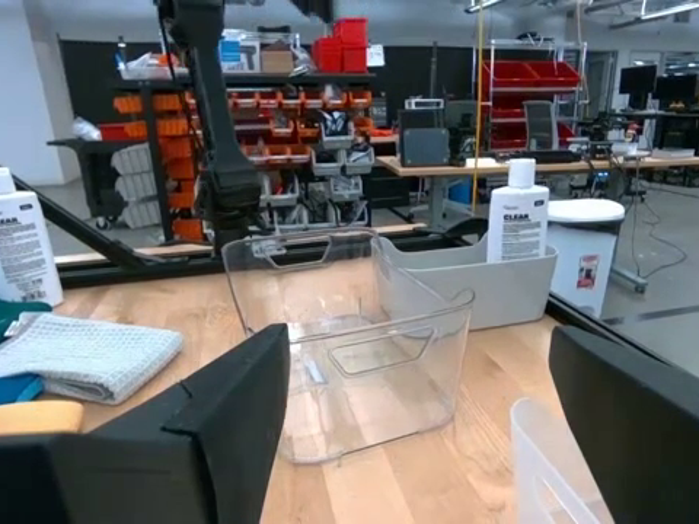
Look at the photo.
In the photo, the grey bin at (511, 284) is found to the right of the gripper.
Looking down the gripper's axis, the fingertips are behind the grey bin at (511, 284) by 0.394 m.
